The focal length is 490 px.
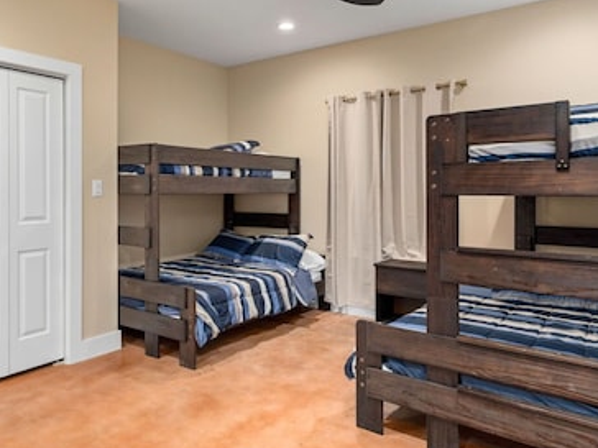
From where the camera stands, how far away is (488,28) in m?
3.68

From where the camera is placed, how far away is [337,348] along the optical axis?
3.53 metres

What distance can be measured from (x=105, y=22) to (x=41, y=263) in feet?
5.57

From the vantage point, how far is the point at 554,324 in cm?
236

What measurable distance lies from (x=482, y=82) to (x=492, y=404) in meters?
2.57

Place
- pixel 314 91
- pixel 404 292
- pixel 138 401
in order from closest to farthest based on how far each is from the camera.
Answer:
pixel 138 401 → pixel 404 292 → pixel 314 91

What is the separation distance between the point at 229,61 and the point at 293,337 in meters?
2.89

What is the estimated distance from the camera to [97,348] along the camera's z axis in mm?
3339

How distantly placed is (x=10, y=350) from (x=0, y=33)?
74.3 inches

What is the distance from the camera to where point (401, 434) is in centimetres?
235

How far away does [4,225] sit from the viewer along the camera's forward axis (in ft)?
9.32

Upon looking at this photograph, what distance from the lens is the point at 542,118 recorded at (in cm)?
184

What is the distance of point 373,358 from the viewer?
231 cm

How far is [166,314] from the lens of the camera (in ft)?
10.8

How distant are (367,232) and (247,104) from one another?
1.92 meters

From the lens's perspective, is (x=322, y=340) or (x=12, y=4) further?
(x=322, y=340)

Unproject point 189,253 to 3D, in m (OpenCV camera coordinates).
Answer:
(-1.11, 0.29, 4.87)

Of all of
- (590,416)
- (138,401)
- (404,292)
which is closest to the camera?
(590,416)

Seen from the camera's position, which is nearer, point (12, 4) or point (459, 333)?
point (459, 333)

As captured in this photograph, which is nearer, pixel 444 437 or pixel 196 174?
pixel 444 437

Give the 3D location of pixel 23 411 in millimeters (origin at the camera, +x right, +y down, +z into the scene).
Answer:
(-1418, 956, 2510)

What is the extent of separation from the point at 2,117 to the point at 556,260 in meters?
2.96

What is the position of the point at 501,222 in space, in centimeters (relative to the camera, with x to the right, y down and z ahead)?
(149, -2, 370)
